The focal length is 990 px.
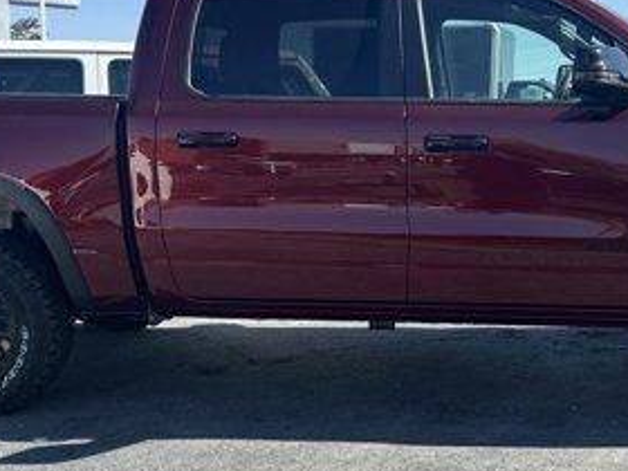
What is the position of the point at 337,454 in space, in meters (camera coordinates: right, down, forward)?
(0.10, 0.89, 4.00)

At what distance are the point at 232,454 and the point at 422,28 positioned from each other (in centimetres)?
196

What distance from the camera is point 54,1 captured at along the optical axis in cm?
3322

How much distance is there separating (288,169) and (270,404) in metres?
1.21

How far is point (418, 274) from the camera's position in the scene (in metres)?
4.14

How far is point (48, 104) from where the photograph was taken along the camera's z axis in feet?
14.4

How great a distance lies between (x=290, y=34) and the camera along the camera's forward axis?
4.35 m

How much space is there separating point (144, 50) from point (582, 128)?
1.90 metres

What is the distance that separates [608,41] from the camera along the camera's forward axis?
4114 millimetres

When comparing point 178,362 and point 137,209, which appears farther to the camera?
point 178,362

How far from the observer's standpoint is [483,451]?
3.96m

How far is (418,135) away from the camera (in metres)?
4.05

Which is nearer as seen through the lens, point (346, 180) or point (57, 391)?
point (346, 180)

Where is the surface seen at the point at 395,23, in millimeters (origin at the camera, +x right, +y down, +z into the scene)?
(354, -908, 4246)

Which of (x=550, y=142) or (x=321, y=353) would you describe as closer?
(x=550, y=142)

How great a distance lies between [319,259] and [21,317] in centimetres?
137

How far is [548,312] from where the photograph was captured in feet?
13.7

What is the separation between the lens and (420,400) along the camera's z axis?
4.69 m

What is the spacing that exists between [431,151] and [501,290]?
0.66m

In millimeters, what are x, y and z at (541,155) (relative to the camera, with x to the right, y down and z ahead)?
(926, -323, 3981)

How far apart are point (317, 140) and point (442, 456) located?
139 centimetres
